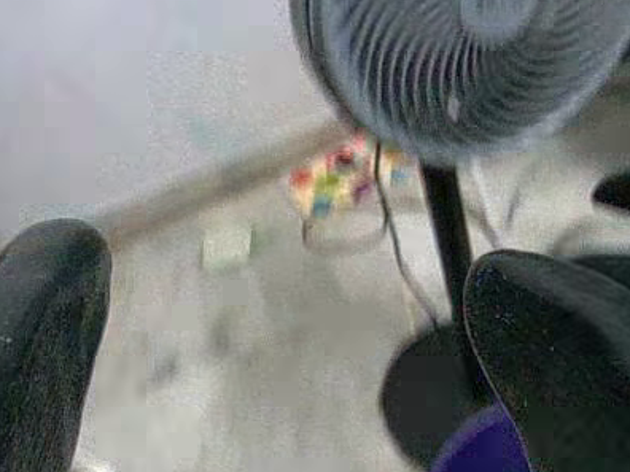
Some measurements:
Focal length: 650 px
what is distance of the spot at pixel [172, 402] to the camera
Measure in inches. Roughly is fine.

The camera is 44 inches from the spot at pixel [172, 402].

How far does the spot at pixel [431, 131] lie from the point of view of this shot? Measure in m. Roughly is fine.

I'd estimate 0.51 metres.

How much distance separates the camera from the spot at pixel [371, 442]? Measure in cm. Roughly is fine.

I'd estimate 98 centimetres.

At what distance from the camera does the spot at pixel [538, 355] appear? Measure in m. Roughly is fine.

That's 0.09 metres.

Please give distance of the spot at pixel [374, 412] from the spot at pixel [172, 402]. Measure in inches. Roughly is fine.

About 14 inches apart.

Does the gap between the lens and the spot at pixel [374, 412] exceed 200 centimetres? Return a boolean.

false

